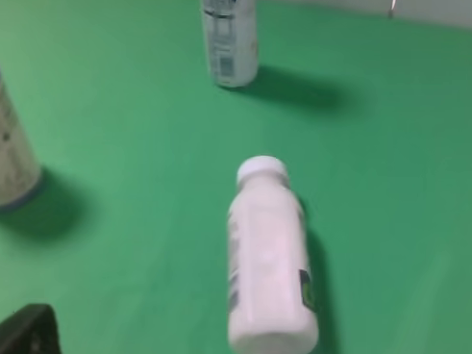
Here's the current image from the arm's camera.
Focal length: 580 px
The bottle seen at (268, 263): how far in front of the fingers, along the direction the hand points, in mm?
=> 223
